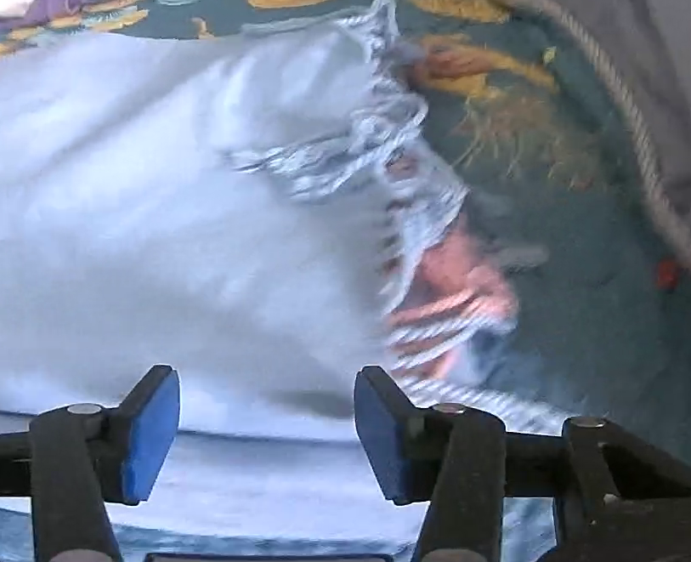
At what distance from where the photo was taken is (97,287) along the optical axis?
0.753 feet

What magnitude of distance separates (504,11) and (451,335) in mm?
414

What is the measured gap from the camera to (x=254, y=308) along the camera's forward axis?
0.223m

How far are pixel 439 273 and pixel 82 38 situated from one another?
0.285 meters

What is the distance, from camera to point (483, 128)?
349 mm

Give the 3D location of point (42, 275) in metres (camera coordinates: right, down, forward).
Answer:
(-0.121, -0.001, 0.232)

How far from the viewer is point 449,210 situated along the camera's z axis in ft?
0.773

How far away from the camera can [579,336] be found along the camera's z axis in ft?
0.818

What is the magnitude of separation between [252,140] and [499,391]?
0.151 meters

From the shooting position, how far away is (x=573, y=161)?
0.337m

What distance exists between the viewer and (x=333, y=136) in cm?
26.2

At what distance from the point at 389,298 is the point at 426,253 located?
0.077ft

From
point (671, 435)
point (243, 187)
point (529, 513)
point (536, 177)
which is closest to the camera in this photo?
point (529, 513)

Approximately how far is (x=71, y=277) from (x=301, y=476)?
118mm

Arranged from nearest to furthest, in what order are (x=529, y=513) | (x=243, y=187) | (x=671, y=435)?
1. (x=529, y=513)
2. (x=671, y=435)
3. (x=243, y=187)

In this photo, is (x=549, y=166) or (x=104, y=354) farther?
(x=549, y=166)

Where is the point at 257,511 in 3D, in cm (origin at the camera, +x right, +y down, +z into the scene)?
(-2.7, 7.6, 19.7)

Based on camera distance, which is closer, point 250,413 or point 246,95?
point 250,413

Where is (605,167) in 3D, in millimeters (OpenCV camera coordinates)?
(153, -63, 342)

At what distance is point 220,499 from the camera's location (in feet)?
0.648

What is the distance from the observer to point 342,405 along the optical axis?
0.201 m

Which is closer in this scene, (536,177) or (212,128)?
(212,128)

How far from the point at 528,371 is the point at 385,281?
6.8 cm
